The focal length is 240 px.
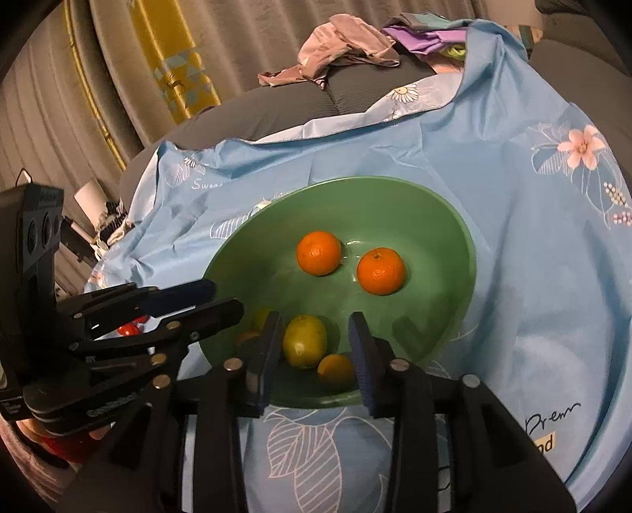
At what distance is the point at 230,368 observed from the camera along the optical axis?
0.246 feet

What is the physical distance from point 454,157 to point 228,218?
15.57 inches

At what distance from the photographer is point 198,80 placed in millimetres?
755

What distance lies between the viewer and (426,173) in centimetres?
33.7

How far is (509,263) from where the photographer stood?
170mm

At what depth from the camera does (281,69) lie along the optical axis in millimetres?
766

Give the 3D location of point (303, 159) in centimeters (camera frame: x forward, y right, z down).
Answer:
(50.5, -2.9, -21.9)

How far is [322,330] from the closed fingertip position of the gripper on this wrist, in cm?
5.3

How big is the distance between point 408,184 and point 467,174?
21.1cm

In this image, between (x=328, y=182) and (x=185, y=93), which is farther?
(x=185, y=93)

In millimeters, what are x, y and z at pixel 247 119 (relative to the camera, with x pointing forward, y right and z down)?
(524, -176, -352)

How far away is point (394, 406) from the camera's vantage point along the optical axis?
0.06 meters

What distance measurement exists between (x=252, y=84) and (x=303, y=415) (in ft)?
3.61

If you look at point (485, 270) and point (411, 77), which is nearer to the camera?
point (485, 270)

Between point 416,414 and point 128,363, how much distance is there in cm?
11.0

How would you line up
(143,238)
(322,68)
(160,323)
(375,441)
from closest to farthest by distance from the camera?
1. (160,323)
2. (375,441)
3. (322,68)
4. (143,238)

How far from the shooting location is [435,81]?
372 millimetres

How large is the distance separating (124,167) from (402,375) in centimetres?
141.8

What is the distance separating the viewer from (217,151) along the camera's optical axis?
0.52 metres

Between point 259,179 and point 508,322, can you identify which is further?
point 259,179

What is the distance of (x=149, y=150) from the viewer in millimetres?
598

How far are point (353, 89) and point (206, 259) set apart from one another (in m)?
0.49

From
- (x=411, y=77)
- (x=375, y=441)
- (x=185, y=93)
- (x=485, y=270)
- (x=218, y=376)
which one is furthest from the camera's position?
(x=185, y=93)

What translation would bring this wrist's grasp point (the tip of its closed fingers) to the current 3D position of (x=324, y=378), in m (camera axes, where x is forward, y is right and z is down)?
(0.023, 0.004, 0.046)

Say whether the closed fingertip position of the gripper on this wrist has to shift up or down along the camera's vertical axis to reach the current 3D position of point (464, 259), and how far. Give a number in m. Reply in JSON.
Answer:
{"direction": "up", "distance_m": 0.036}

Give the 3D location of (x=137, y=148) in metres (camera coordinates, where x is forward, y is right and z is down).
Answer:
(0.873, -0.897, -0.548)

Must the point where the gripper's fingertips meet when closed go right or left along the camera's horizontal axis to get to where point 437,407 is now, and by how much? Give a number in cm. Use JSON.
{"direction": "right", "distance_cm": 3.9}
